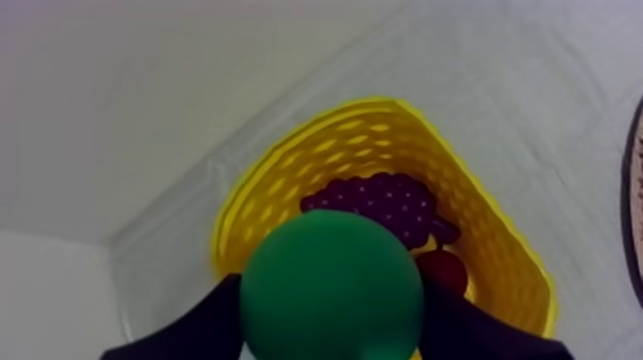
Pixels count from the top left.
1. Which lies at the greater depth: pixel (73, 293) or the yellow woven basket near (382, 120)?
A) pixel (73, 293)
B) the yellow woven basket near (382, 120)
A
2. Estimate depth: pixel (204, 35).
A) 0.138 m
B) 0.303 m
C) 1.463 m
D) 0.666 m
B
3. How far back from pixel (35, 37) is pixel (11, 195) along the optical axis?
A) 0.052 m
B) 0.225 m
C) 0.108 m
C
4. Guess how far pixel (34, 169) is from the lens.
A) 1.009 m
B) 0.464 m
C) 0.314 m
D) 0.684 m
C
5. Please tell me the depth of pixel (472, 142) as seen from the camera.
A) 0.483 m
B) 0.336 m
B
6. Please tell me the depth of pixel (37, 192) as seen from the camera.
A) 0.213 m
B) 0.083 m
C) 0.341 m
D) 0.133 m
C
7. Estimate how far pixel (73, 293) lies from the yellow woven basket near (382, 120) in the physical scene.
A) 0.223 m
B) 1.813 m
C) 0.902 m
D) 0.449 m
D
